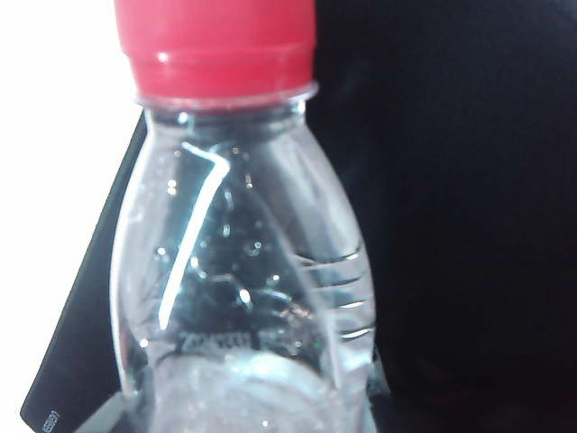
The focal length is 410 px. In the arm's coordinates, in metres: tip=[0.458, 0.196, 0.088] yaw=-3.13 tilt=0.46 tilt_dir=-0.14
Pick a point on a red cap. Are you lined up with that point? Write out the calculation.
Red cap: pixel (191, 49)
Going straight down, the gripper lands at: (319, 287)
Gap right in the image ≈ -0.038 m
Gap up in the image ≈ 0.065 m
Image right, in the arm's axes = (cos(yaw), sin(yaw)) = (cos(-3.13), sin(-3.13)) = (-1.000, -0.012)
Image up, in the arm's axes = (-sin(yaw), cos(yaw)) = (0.012, -1.000)
Move = gap right × image right + gap up × image up = -0.038 × (-1.000, -0.012) + 0.065 × (0.012, -1.000) = (0.039, -0.065) m
Goal = tip + move = (0.458, 0.196) + (0.039, -0.065) = (0.497, 0.131) m
Distance to move = √(0.039² + (-0.065)²) = 0.076 m
Lined up (within 0.02 m)? 0.076 ≥ 0.02, so no
